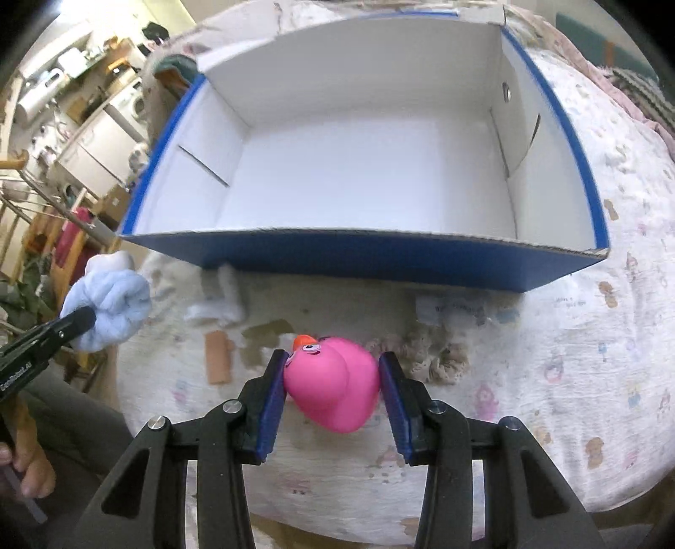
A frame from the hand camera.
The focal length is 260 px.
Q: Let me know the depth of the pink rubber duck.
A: 97 mm
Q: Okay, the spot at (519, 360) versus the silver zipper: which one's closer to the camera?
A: This photo doesn't show any silver zipper.
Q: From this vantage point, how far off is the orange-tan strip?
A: 219 mm
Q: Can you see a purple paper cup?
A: nope
